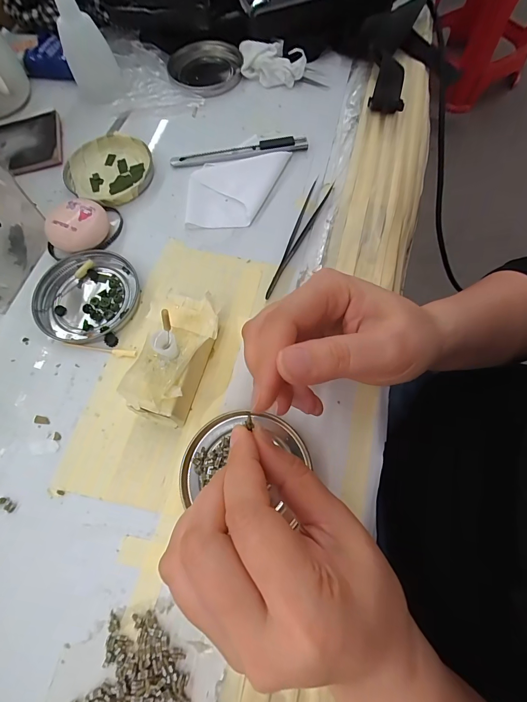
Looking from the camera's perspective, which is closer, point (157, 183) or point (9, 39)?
point (157, 183)

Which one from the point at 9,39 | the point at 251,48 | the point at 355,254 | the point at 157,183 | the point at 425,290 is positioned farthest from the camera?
the point at 425,290

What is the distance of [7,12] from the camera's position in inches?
15.12

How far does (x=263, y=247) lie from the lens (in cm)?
28.2

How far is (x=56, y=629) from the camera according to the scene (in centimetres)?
19.3

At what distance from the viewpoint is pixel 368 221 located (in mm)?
281

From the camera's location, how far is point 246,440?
15.2 cm

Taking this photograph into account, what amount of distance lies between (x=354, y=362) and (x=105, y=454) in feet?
0.57

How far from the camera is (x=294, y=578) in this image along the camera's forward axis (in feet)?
0.37

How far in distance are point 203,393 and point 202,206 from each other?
0.17m

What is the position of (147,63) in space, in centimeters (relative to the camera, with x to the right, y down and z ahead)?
(-12.4, -30.6, 36.2)

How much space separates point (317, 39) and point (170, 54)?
15.8 centimetres

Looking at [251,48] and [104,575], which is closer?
[104,575]

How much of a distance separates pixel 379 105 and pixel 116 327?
0.31 meters

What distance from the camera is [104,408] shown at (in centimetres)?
23.7

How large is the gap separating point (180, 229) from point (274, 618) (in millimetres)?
270

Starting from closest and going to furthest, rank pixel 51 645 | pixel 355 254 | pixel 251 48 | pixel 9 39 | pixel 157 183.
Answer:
pixel 51 645 → pixel 355 254 → pixel 157 183 → pixel 251 48 → pixel 9 39

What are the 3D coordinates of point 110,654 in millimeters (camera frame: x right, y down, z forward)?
(-83, 164, 184)

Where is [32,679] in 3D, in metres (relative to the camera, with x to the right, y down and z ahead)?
(-0.126, 0.179, 0.186)

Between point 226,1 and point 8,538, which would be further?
point 226,1

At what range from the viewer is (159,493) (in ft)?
0.71

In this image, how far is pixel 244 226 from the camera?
11.36 inches

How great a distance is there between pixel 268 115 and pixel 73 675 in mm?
452
